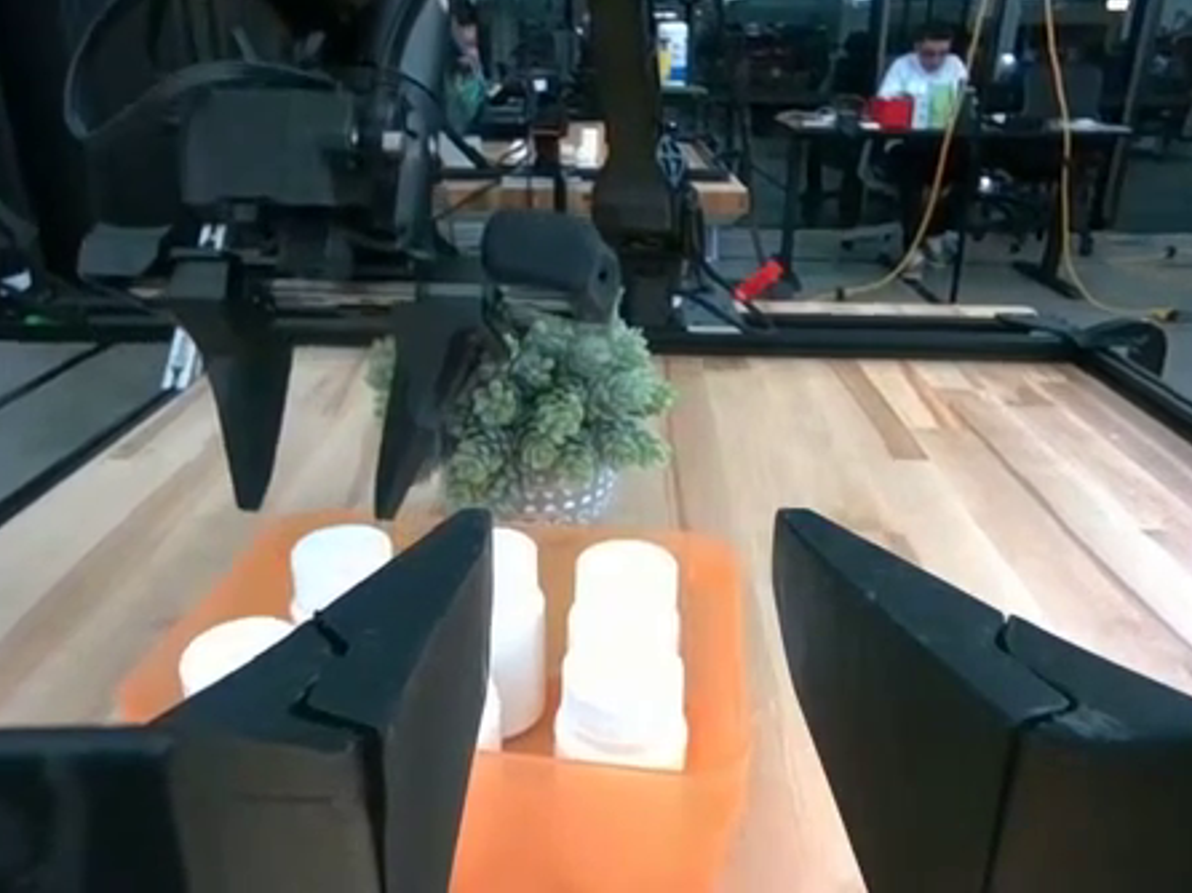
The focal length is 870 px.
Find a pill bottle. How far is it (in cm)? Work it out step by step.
Location: (220, 640)
Edges: (181, 675), (274, 617)
Span in pixels = sqrt((274 - 181)^2 + (675 - 617)^2) = 110 px
True span ≈ 3.1 cm
Depth = focal length * true span / span in pixels = 870 * 3.1 / 110 = 24.5 cm
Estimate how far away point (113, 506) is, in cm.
50.1
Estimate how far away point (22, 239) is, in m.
0.789
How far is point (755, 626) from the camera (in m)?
0.396
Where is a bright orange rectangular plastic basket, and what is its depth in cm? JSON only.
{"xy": [578, 827], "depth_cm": 23.4}
